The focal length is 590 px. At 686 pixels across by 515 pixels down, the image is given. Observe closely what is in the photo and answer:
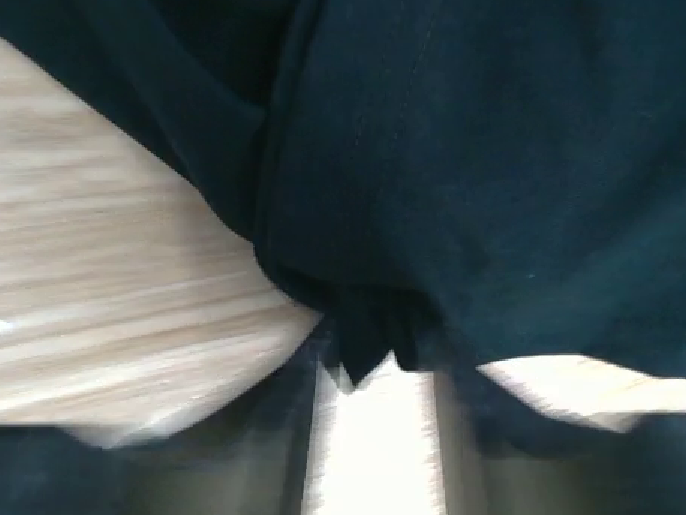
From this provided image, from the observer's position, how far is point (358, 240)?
130mm

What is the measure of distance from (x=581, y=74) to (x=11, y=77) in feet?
0.370

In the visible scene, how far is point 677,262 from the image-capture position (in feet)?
0.535

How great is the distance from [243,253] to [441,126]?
0.176 ft

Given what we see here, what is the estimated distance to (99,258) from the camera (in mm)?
127

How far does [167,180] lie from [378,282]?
0.051m

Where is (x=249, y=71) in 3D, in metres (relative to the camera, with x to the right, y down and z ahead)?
(-0.018, -0.035, 0.114)

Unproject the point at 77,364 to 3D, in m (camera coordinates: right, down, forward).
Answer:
(-0.058, 0.023, 0.133)

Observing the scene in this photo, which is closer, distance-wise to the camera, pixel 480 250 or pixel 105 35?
pixel 105 35

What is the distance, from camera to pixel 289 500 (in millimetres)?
105

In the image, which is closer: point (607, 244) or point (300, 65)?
point (300, 65)

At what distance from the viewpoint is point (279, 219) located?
0.127 metres

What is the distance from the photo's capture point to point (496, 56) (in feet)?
0.393

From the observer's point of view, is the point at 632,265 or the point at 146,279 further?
the point at 632,265

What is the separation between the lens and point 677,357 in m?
0.181

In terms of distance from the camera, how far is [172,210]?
5.12 inches

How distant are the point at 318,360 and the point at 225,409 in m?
0.061

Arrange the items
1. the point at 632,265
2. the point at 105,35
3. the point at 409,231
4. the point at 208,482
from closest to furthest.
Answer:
the point at 208,482 < the point at 105,35 < the point at 409,231 < the point at 632,265

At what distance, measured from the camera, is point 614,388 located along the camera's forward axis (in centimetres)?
20.8

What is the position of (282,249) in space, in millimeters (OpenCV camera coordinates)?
(-13, -2, 131)

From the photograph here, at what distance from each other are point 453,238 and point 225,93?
0.188 ft

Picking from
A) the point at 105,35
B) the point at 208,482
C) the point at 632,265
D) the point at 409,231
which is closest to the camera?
the point at 208,482

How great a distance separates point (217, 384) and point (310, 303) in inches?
1.21
